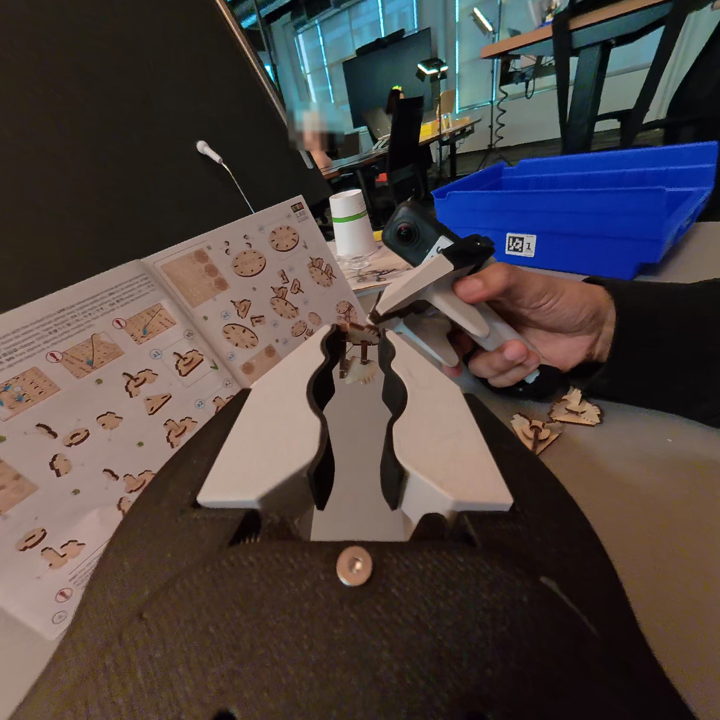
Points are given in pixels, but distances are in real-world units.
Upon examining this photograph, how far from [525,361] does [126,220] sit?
315 millimetres

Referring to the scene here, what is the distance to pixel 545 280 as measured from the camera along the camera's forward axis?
197mm

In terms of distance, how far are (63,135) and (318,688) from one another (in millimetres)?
335

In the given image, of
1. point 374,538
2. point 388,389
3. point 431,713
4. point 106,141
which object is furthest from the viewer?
point 106,141

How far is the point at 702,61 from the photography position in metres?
1.362

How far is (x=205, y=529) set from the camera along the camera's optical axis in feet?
0.193

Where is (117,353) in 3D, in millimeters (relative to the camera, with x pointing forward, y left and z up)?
(208, 167, 5)

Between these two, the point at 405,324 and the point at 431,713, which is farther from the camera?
the point at 405,324

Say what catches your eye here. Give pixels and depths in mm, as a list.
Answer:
- white cup (348,222): 563 mm
- open instruction booklet (156,350): 222 mm
- small wooden assembly (360,366): 145 mm
- grey table (623,506): 175 mm

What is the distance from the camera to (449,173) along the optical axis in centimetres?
453.9

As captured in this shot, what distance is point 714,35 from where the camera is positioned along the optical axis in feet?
4.369

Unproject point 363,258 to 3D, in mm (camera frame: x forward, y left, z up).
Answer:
(532, -6, 179)

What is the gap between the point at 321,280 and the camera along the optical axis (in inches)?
13.28

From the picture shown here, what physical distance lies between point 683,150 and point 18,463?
2.429ft

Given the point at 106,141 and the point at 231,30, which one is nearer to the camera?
the point at 106,141

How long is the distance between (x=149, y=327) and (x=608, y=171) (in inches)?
25.04

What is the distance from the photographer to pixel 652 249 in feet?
1.046

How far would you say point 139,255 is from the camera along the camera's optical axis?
0.763 feet
